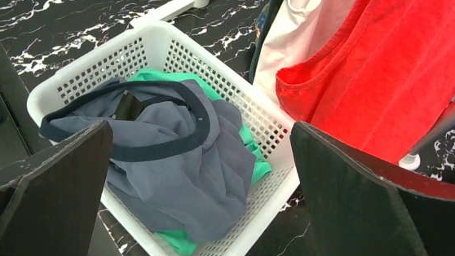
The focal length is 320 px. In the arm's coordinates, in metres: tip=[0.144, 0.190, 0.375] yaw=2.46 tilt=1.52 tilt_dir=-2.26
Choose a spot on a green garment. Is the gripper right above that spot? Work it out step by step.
Green garment: pixel (178, 238)
Spot straight below the gripper: (173, 250)
Error right in the picture ≈ 0.005 m
Error up in the picture ≈ 0.014 m
Picture right, in the arm's axes = (cos(yaw), sin(yaw)) = (cos(2.46), sin(2.46)) = (-0.777, 0.630)
Picture up, in the arm's axes = (-sin(yaw), cos(yaw)) = (-0.630, -0.777)
Move = error right × picture right + error up × picture up = 0.005 × (-0.777, 0.630) + 0.014 × (-0.630, -0.777) = (-0.013, -0.008) m
Goal = tip + move = (0.144, 0.190) + (-0.013, -0.008) = (0.131, 0.182) m
Length of the move = √((-0.013)² + (-0.008)²) = 0.015 m
Lined up (within 0.02 m)? 0.015 < 0.02, so yes
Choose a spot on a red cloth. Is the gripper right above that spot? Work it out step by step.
Red cloth: pixel (377, 86)
Spot straight below the gripper: (173, 250)
Error right in the picture ≈ 0.227 m
Error up in the picture ≈ 0.151 m
Picture right, in the arm's axes = (cos(yaw), sin(yaw)) = (cos(2.46), sin(2.46)) = (-0.777, 0.630)
Picture up, in the arm's axes = (-sin(yaw), cos(yaw)) = (-0.630, -0.777)
Move = error right × picture right + error up × picture up = 0.227 × (-0.777, 0.630) + 0.151 × (-0.630, -0.777) = (-0.272, 0.026) m
Goal = tip + move = (0.144, 0.190) + (-0.272, 0.026) = (-0.128, 0.216) m
Length of the move = √((-0.272)² + 0.026²) = 0.273 m
Lined up (within 0.02 m)? 0.273 ≥ 0.02, so no
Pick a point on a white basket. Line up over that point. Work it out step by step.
White basket: pixel (160, 46)
Spot straight below the gripper: (173, 250)
Error right in the picture ≈ -0.038 m
Error up in the picture ≈ 0.327 m
Picture right, in the arm's axes = (cos(yaw), sin(yaw)) = (cos(2.46), sin(2.46)) = (-0.777, 0.630)
Picture up, in the arm's axes = (-sin(yaw), cos(yaw)) = (-0.630, -0.777)
Move = error right × picture right + error up × picture up = -0.038 × (-0.777, 0.630) + 0.327 × (-0.630, -0.777) = (-0.176, -0.278) m
Goal = tip + move = (0.144, 0.190) + (-0.176, -0.278) = (-0.032, -0.088) m
Length of the move = √((-0.176)² + (-0.278)²) = 0.329 m
Already lined up (within 0.02 m)? 0.329 ≥ 0.02, so no
